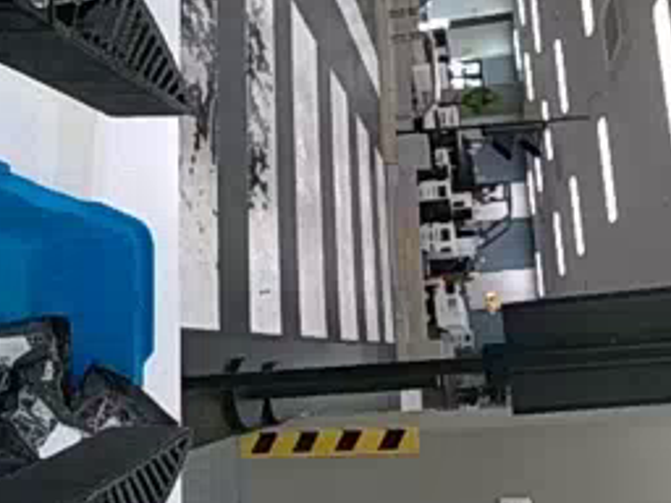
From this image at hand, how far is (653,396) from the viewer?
1573 mm

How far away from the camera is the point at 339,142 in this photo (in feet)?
15.75

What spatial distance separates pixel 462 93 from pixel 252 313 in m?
6.01

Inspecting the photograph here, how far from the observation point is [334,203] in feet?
14.80

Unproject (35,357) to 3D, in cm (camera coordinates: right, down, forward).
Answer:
(-21.6, 7.8, 43.5)

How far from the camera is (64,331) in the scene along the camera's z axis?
492mm

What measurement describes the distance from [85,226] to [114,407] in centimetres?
14.9

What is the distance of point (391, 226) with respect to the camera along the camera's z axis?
7.16 meters

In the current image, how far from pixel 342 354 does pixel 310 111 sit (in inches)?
70.86

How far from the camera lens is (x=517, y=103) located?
7.62 meters

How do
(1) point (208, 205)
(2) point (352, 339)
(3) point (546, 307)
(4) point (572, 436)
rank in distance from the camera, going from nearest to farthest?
(3) point (546, 307)
(4) point (572, 436)
(1) point (208, 205)
(2) point (352, 339)

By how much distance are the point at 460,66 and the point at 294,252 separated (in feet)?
17.96

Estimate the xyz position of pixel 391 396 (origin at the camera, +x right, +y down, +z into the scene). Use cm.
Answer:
(62.7, 159.6, 616.6)

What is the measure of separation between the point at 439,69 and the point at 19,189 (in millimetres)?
8087

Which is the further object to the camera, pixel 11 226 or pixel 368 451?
pixel 368 451

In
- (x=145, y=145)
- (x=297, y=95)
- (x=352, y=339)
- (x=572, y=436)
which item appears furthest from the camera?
(x=352, y=339)

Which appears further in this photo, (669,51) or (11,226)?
(669,51)

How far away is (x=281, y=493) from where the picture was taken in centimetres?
243.7

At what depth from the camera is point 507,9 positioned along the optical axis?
24.418 feet

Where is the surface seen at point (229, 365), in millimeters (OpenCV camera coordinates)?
(-456, 501, 2540)

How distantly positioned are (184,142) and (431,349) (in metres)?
5.53

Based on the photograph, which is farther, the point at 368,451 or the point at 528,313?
the point at 368,451

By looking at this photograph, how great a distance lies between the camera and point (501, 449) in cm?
222.8
